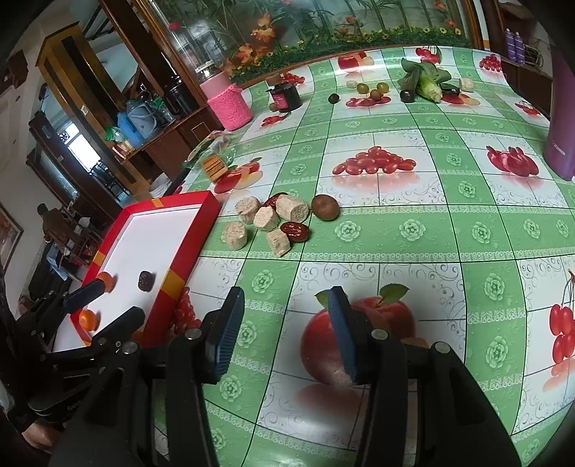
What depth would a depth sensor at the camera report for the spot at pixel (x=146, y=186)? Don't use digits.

One hundred eighty-four centimetres.

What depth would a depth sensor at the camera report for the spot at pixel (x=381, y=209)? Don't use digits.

Nineteen centimetres.

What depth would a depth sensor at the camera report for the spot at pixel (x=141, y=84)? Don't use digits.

One hundred twenty-nine centimetres.

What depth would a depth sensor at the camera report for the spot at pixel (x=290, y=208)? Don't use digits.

Twenty-one centimetres.

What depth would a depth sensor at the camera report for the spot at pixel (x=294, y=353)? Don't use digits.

Fourteen centimetres.

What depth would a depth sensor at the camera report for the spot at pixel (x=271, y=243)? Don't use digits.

Nineteen centimetres.

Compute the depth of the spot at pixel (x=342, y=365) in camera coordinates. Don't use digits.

Thirteen centimetres.

